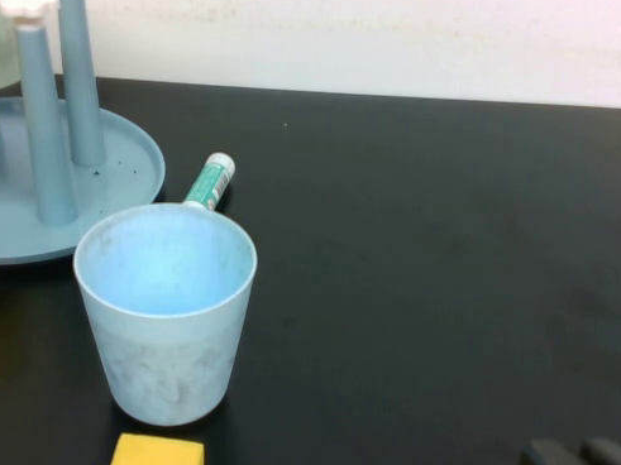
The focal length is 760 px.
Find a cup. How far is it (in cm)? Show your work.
Pixel: (165, 271)
Edges: (148, 205), (210, 410)
Span in the image = √((210 - 148)² + (410 - 205)²) = 214 px
Actual span ≈ 10.0 cm
Depth = focal length × actual span / span in the image = 760 × 10.0 / 214 = 35.5 cm
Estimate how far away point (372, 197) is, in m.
0.504
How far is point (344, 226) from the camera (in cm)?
47.7
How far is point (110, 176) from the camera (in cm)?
49.4
